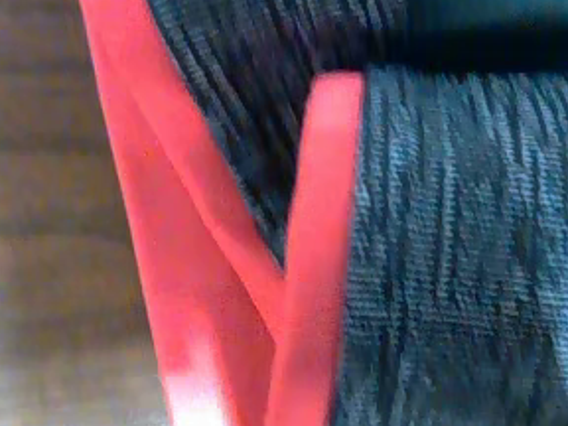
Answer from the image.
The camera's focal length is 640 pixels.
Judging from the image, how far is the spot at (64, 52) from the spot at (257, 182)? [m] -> Around 0.041 m.
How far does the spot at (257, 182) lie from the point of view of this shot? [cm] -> Around 11.8 cm.
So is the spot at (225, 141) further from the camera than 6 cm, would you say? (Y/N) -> Y.
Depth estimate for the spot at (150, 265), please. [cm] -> Around 11.7 cm.
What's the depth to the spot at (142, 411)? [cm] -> Around 12.5 cm.
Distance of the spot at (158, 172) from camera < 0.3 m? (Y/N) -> Y.
